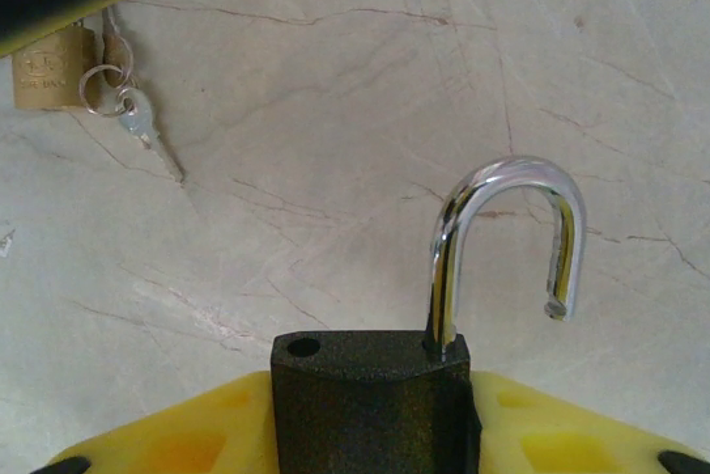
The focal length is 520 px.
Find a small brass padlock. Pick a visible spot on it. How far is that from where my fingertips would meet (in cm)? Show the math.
Where the fingertips would meet: at (370, 401), depth ≈ 9.3 cm
Small brass padlock: at (47, 68), depth ≈ 15.2 cm
Forward = object depth − fingertip depth = 15.2 − 9.3 = 5.9 cm
Right of the fingertips ≈ -9.6 cm
Down from the fingertips ≈ -7.6 cm
Total distance = √(forward² + right² + down²) = √(5.9² + (-9.6)² + (-7.6)²) = 13.6 cm
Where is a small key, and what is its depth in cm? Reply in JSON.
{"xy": [137, 119], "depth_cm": 15.7}
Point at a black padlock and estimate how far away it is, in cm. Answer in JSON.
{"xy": [373, 407], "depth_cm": 7.6}
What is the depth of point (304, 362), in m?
0.078
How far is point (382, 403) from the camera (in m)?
0.075
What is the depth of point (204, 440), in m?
0.070
